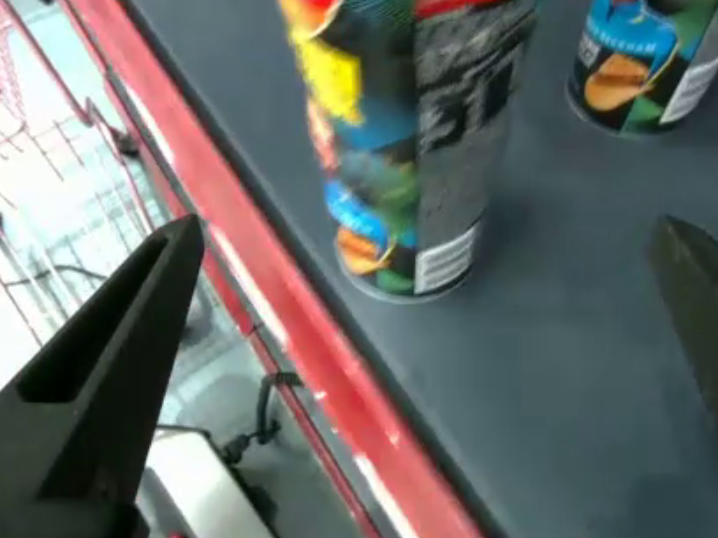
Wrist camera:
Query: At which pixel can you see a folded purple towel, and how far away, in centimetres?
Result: This image doesn't seem to have a folded purple towel in it.
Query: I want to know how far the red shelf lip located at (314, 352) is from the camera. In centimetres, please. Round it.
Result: 27 centimetres
